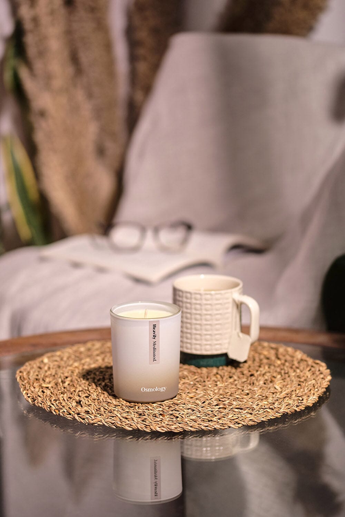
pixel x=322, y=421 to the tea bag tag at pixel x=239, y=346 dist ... 14 centimeters
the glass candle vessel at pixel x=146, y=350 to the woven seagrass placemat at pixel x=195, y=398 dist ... 7 centimeters
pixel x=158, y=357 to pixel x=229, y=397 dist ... 8 centimeters
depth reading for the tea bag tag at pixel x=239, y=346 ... 88 centimeters
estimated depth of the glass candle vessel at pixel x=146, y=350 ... 78 centimeters
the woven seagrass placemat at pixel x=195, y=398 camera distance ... 80 centimeters
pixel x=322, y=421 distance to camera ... 78 centimeters
